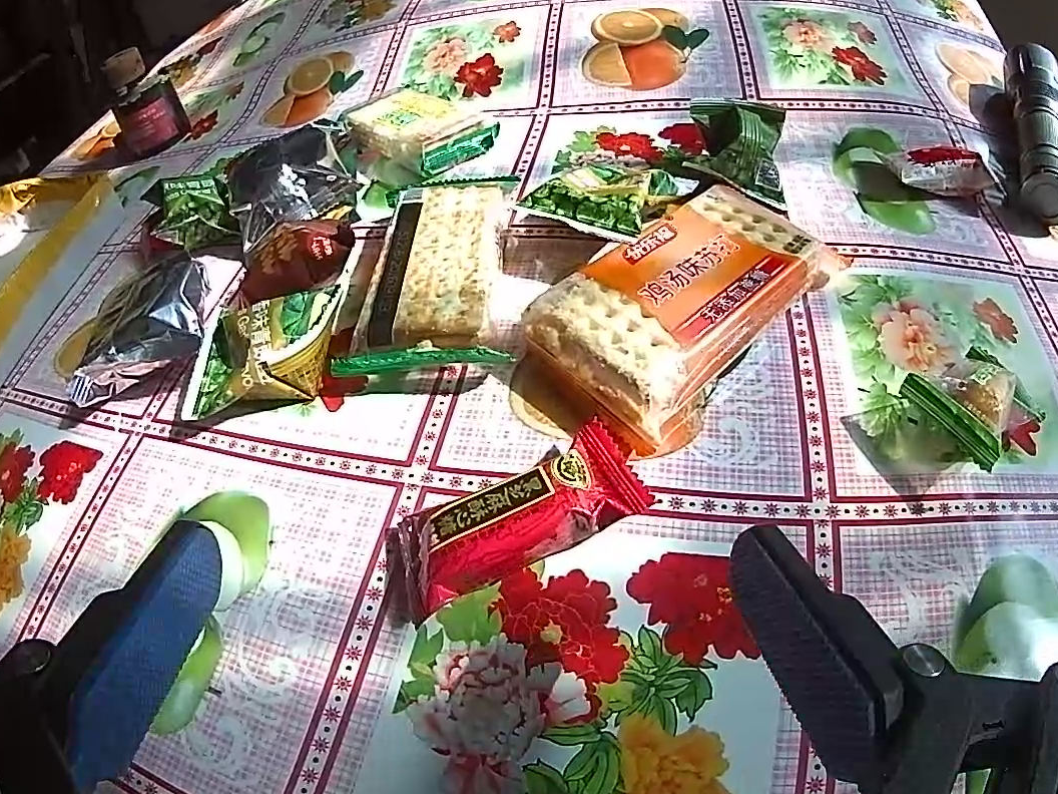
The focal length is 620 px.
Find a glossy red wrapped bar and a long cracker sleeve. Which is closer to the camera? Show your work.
Glossy red wrapped bar: pixel (516, 523), depth ≈ 15.5 cm
Long cracker sleeve: pixel (436, 266), depth ≈ 23.3 cm
Comparison: 15.5 < 23.3
Closer: glossy red wrapped bar
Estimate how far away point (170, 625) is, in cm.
8.6
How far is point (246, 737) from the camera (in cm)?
13.8
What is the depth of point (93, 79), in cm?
132.7
